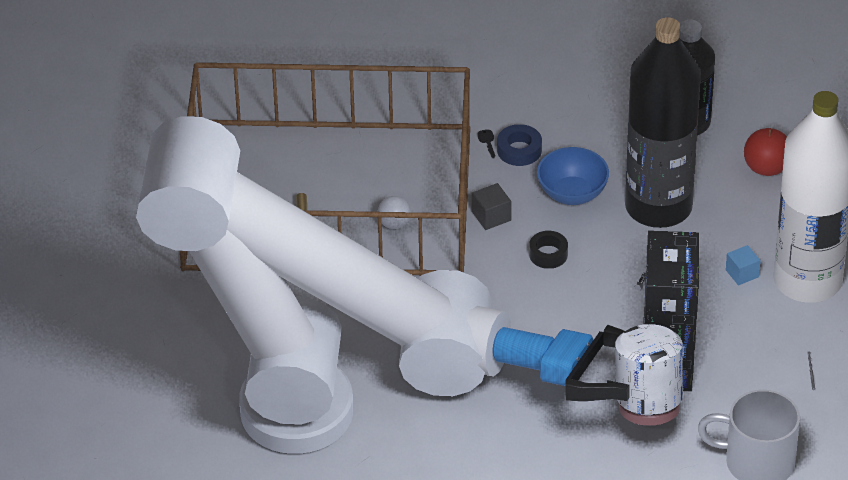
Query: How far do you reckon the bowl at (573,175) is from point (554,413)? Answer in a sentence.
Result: From the bowl at (573,175) to point (554,413) it is 1.3 feet.
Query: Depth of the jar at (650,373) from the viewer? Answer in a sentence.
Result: The range from the camera to the jar at (650,373) is 13.0 feet.
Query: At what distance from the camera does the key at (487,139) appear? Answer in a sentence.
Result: From the viewpoint of this photo, the key at (487,139) is 14.5 feet away.
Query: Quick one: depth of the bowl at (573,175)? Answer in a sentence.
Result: In camera coordinates, the bowl at (573,175) has a depth of 14.4 feet.
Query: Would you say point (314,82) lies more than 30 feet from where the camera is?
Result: No.
